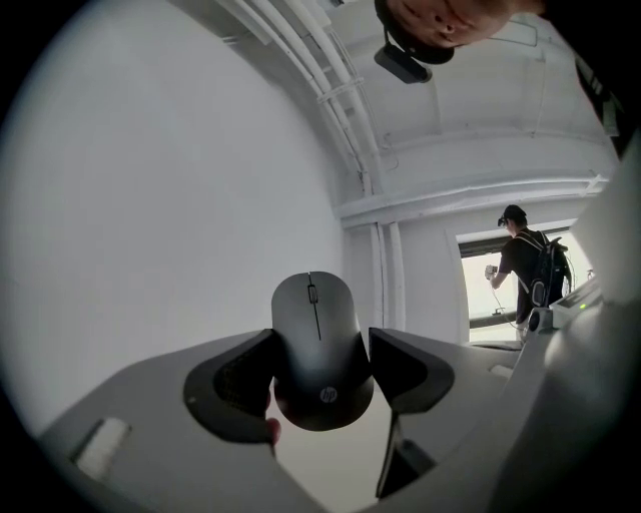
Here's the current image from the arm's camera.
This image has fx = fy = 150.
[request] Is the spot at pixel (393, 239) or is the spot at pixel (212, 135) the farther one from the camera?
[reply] the spot at pixel (393, 239)
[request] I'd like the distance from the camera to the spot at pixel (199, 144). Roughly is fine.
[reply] about 0.41 m
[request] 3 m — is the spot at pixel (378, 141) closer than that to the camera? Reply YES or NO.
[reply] YES
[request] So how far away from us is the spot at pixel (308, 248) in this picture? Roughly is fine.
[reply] about 1.00 m
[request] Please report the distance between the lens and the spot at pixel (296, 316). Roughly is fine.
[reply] about 0.11 m
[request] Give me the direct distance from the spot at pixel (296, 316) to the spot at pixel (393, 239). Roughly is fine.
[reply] about 1.50 m
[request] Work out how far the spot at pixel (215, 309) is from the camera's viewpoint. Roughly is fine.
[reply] about 0.44 m
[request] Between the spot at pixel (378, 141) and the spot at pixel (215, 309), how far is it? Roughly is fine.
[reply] about 2.28 m
